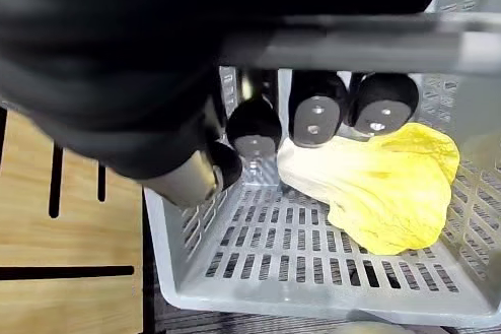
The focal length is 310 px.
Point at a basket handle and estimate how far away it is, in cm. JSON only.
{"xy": [423, 46], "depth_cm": 6.7}
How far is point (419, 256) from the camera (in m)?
0.29
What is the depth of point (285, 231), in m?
0.31
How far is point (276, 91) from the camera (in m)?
0.10
